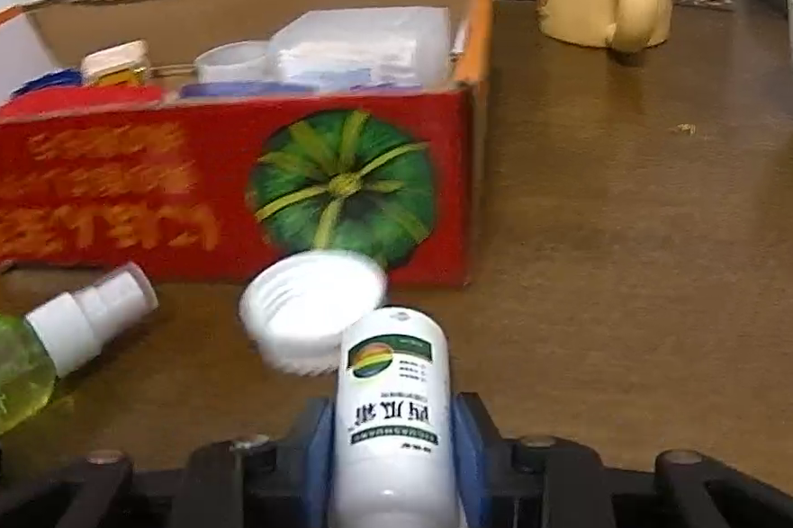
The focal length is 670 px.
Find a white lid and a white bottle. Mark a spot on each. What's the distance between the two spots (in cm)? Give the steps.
White lid: at (316, 313), depth ~ 18.8 cm
White bottle: at (392, 434), depth ~ 12.2 cm
Gap across the image ~ 2.8 cm
Depth gap = 18.8 - 12.2 = 6.6 cm
Distance = sqrt(gap across the image**2 + depth gap**2) = sqrt(2.8**2 + 6.6**2) = 7.2 cm
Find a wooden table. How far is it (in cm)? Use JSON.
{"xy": [707, 326], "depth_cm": 19.5}
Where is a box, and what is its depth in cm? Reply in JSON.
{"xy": [176, 201], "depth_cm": 20.8}
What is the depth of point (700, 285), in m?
0.211
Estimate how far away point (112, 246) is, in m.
0.225
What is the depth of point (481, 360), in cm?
19.3
